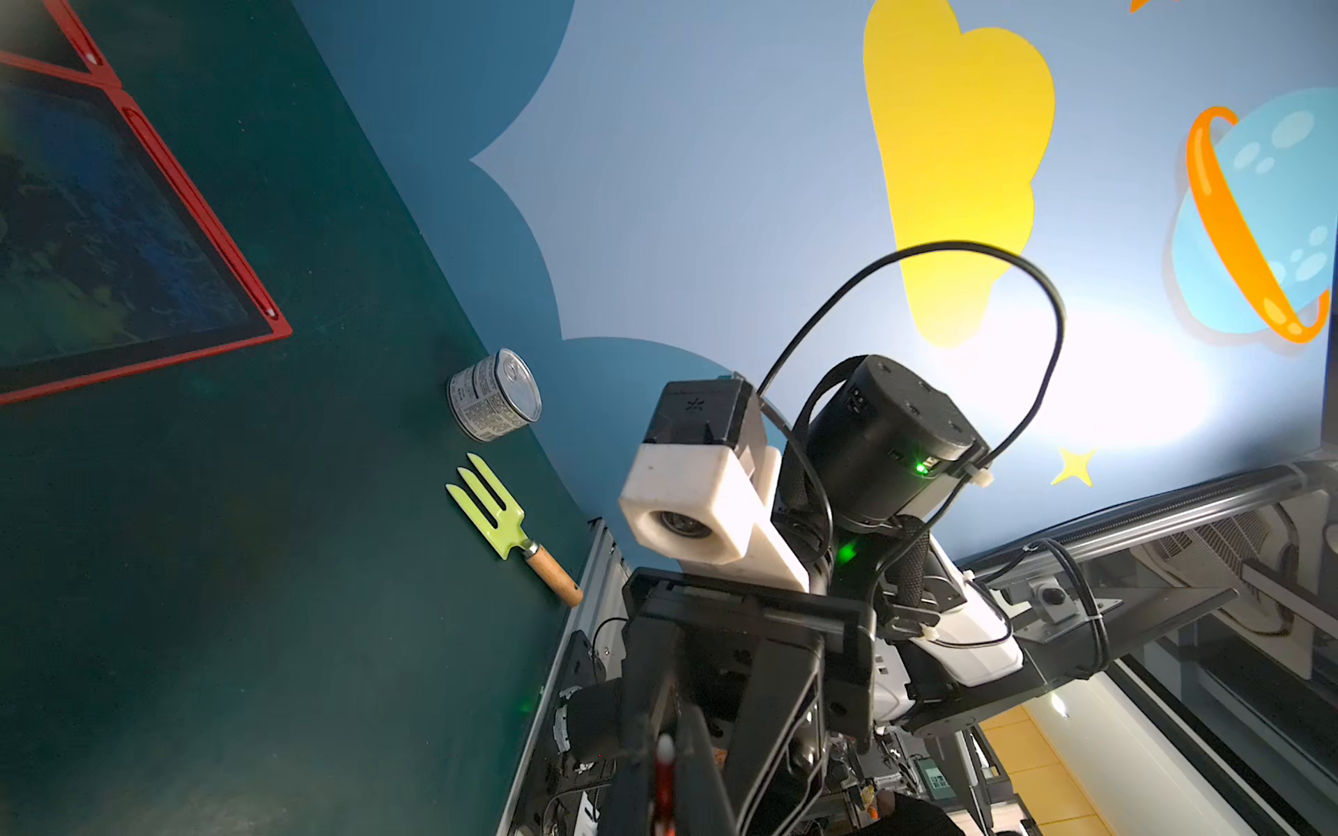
Q1. Width of the tin can please. Tell me briefly.
A1. Probably around 8 cm.

